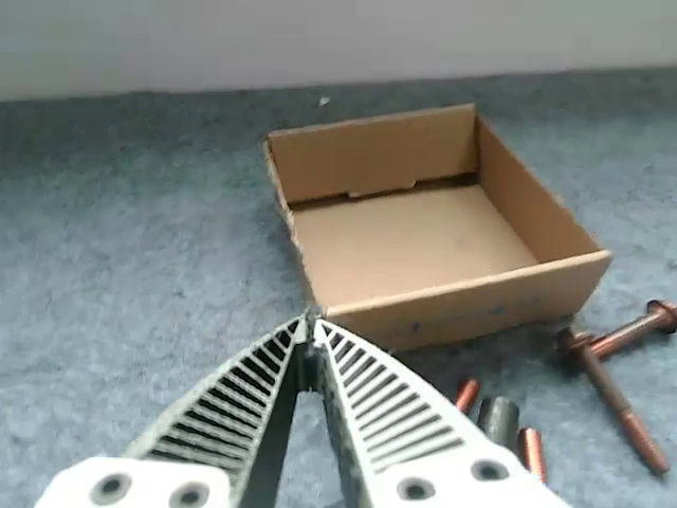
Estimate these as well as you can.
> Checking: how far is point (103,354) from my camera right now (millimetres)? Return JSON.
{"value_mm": 261}
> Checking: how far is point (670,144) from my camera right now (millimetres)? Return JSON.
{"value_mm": 401}
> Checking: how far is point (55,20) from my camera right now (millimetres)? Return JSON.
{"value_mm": 403}
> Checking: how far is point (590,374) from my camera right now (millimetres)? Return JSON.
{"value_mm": 242}
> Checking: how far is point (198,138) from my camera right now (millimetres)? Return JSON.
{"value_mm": 406}
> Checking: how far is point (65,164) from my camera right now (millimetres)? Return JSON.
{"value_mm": 379}
